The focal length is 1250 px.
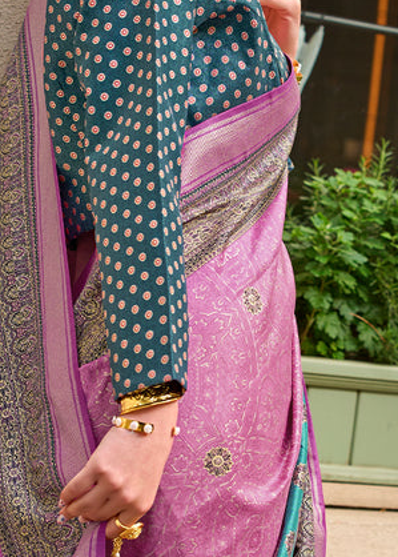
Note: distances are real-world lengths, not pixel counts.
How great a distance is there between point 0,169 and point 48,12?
0.22m

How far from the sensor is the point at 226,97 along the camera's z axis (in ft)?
5.27

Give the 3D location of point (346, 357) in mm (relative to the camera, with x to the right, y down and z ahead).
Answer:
(347, 186, 2908)

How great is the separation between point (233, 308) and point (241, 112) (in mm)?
254

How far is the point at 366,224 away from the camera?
295cm

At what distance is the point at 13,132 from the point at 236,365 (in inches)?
18.1

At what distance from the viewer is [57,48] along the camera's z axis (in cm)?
166

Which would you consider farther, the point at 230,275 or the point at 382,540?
the point at 382,540

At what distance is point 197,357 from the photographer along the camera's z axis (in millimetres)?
1543

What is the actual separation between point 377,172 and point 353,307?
54cm

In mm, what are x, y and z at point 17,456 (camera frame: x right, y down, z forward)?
(-230, 227, 1606)

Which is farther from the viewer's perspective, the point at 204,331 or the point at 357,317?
the point at 357,317

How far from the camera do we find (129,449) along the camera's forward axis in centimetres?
141

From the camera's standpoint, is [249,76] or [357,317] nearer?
[249,76]

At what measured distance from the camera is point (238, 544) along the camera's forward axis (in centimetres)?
156

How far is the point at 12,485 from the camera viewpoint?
1596 millimetres

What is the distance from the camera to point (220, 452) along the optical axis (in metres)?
1.54

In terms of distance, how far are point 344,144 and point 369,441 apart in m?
1.58

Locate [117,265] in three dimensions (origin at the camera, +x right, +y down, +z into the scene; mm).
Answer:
(-91, -14, 1420)

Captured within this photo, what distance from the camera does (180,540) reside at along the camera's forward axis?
1.52 meters

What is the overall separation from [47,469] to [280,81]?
1.95 feet
